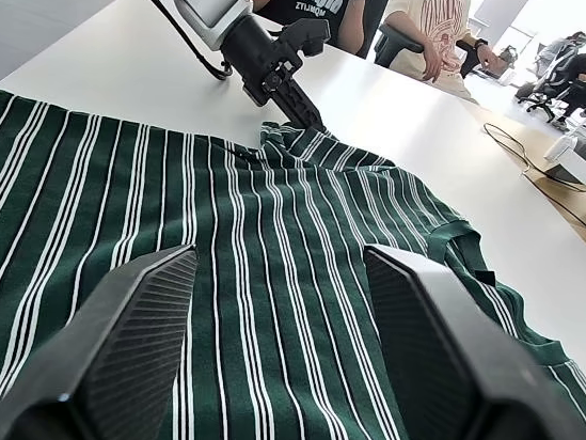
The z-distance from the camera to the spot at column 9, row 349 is 14.1 centimetres.
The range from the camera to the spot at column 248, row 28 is 33.3 centimetres.
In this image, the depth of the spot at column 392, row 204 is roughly 34.0 centimetres.
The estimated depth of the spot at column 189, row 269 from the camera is 9.7 centimetres.
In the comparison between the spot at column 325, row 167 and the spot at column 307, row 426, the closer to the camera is the spot at column 307, row 426.
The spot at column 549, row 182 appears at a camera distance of 59.6 centimetres.
